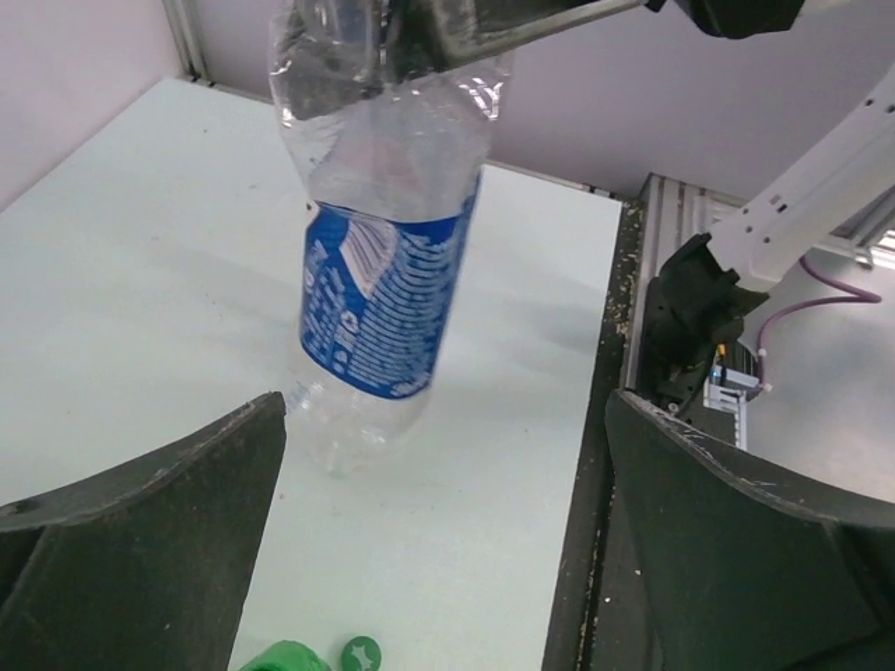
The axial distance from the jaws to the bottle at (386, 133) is 4 cm.
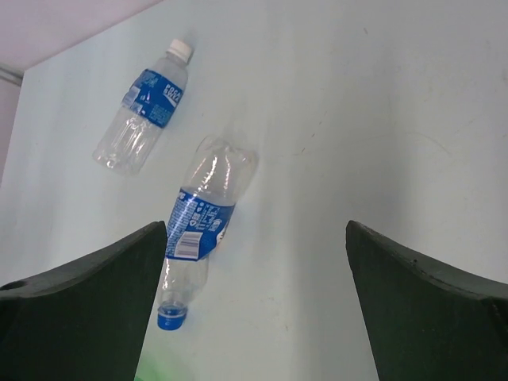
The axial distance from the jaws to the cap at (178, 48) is 36 cm.
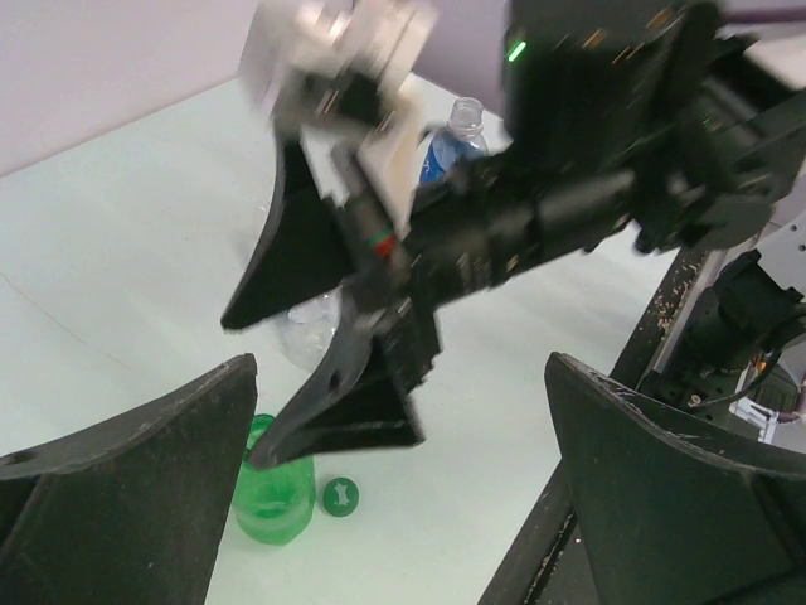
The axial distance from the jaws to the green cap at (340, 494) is 6 cm.
